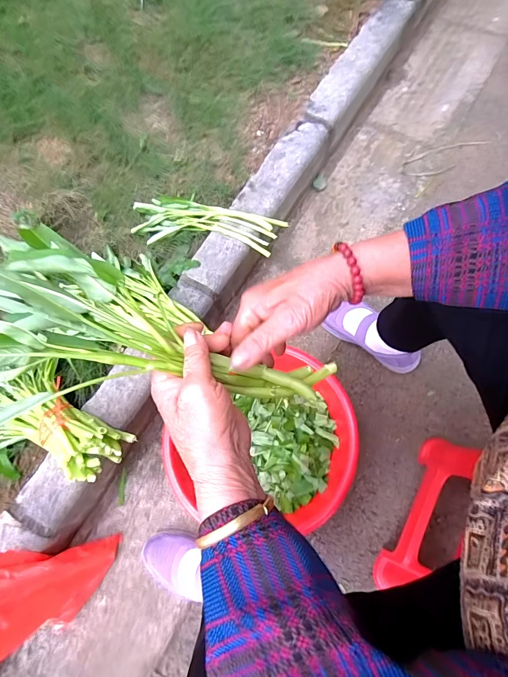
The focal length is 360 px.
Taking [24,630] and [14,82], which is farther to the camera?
[14,82]

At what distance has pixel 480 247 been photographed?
0.282 meters

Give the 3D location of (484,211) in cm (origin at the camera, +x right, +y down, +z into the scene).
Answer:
(18.4, -10.1, 28.3)

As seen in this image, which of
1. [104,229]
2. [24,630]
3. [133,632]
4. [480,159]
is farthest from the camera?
[480,159]

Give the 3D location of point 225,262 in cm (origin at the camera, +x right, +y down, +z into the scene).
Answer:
(-5.9, -15.8, 75.4)

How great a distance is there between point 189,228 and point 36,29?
2.990 ft

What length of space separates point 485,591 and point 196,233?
0.749 metres

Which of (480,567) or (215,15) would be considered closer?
(480,567)

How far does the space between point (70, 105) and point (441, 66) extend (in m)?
1.091

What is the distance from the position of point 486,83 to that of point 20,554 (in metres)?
1.611

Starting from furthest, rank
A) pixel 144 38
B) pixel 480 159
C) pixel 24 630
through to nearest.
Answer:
pixel 144 38
pixel 480 159
pixel 24 630

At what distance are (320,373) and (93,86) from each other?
1.105m

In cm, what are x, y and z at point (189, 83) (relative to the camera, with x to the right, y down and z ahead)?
(-17.4, -69.3, 99.3)

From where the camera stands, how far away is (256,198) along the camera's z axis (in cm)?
79.9

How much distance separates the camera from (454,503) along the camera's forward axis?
0.683m

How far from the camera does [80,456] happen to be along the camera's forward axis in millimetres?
565

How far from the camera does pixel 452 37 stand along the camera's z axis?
3.742 feet

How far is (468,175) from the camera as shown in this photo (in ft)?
3.069

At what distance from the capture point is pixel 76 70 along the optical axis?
104.9 centimetres

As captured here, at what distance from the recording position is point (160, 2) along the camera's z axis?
1.131 m

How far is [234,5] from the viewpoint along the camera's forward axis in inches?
43.16

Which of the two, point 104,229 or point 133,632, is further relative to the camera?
point 104,229

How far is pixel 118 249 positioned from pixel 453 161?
904 millimetres
